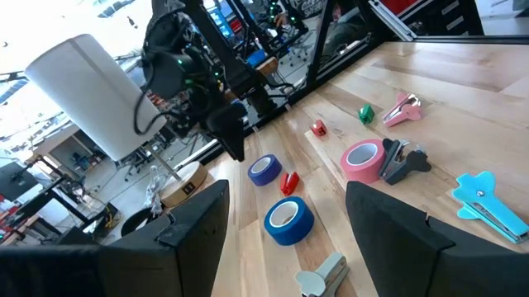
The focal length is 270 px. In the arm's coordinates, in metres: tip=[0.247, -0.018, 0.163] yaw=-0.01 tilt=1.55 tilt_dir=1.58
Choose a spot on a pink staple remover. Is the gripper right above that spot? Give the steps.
Pink staple remover: pixel (405, 111)
Spot straight below the gripper: below the image
Error right in the image ≈ 0.138 m
Error up in the image ≈ 0.281 m
Image right, in the arm's axes = (cos(yaw), sin(yaw)) = (cos(-0.01), sin(-0.01)) = (1.000, -0.010)
Image up, in the arm's axes = (-sin(yaw), cos(yaw)) = (0.010, 1.000)
Move = error right · image right + error up · image up = 0.138 · (1.000, -0.010) + 0.281 · (0.010, 1.000) = (0.141, 0.280) m
Goal = tip + move = (0.247, -0.018) + (0.141, 0.280) = (0.388, 0.262) m
Distance to move = √(0.141² + 0.280²) = 0.313 m
Lined up (within 0.02 m)? 0.313 ≥ 0.02, so no
